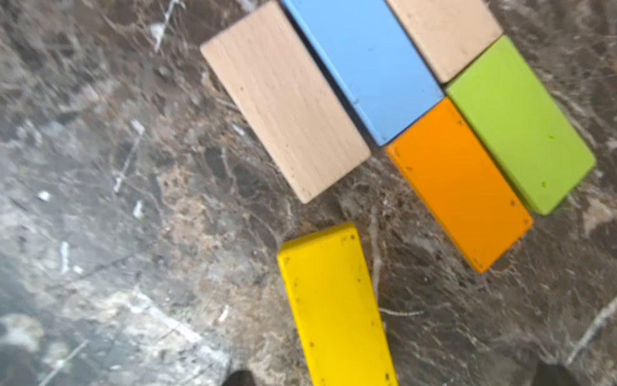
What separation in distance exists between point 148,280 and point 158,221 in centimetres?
2.0

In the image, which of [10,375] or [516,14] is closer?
[516,14]

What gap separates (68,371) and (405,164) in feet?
0.444

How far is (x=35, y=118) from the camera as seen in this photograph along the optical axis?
0.163m

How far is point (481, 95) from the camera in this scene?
0.472ft

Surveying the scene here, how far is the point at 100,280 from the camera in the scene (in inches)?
6.69

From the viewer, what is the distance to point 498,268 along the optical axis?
0.167m

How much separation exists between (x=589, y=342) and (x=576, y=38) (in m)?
0.123

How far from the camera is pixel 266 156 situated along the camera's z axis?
163mm

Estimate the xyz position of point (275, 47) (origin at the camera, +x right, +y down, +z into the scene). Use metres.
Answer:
(-0.010, -0.046, 0.144)

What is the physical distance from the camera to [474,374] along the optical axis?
0.568 feet

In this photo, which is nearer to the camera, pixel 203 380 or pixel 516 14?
pixel 516 14

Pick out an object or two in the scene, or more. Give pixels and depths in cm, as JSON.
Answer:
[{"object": "yellow brick", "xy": [335, 320], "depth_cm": 15.6}]

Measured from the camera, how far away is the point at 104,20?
158 millimetres

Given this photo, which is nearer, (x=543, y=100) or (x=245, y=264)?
(x=543, y=100)

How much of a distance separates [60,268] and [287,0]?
4.56 inches

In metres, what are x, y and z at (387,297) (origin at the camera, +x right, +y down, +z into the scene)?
(0.032, 0.038, 0.170)

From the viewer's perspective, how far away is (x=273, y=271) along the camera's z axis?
169 millimetres
